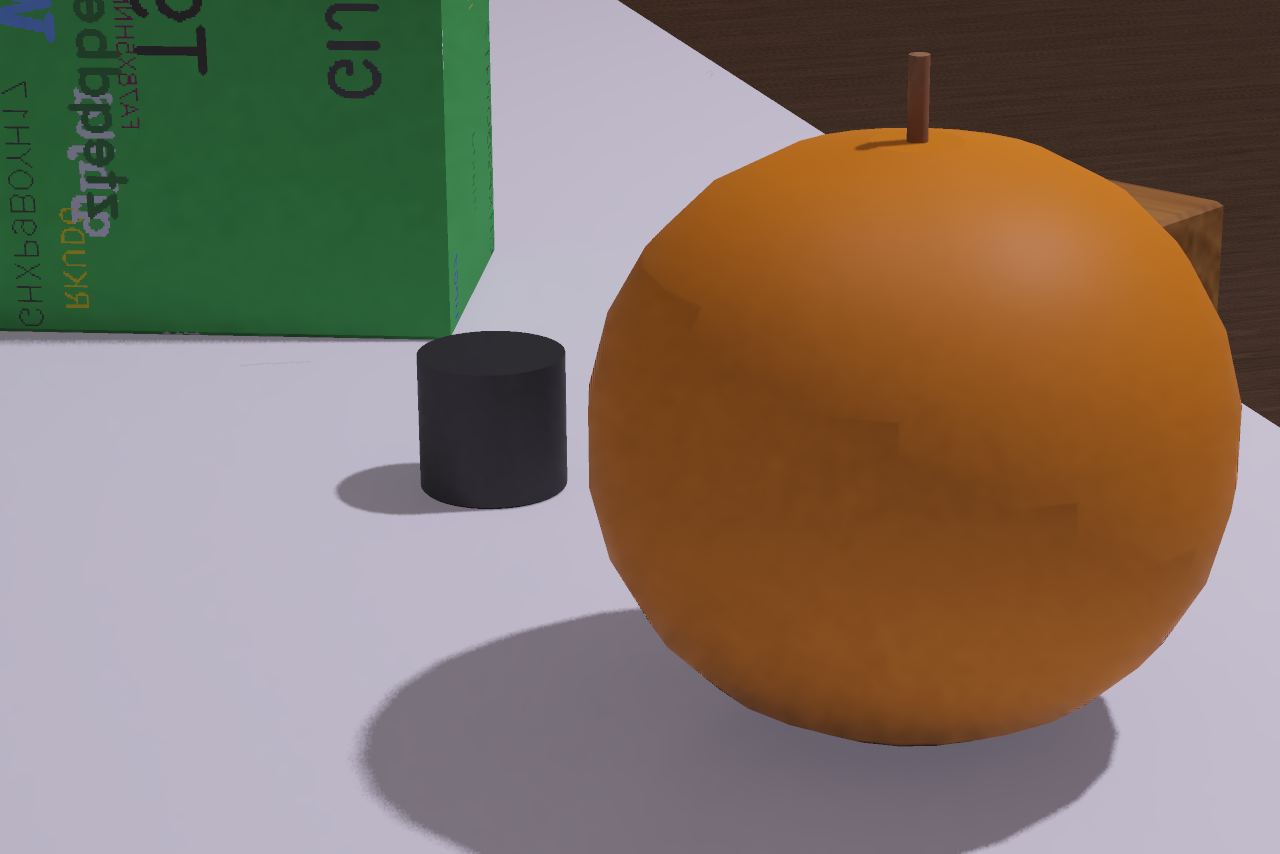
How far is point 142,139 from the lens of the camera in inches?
19.59

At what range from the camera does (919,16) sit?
4665 mm

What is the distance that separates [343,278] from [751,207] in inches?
7.25

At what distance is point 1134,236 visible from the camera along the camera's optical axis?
0.329 m

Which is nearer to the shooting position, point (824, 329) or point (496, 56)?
point (824, 329)

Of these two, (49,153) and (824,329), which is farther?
(49,153)

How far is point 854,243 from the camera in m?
0.319

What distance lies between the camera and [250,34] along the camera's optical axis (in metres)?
0.490

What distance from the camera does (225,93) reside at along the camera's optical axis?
49.4 cm

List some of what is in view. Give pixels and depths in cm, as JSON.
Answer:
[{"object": "cap", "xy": [492, 419], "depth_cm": 42.2}]

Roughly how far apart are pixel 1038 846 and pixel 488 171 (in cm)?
25.1

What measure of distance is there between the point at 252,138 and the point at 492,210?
2.72 inches

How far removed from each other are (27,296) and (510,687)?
177 mm

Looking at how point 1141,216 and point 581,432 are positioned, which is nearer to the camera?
point 1141,216

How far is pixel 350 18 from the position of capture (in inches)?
19.20

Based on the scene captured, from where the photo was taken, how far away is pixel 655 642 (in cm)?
38.0

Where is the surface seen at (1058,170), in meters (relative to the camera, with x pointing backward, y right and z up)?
(-0.333, 0.048, 0.029)

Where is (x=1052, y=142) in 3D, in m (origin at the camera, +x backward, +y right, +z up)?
(-3.850, 0.544, 0.375)
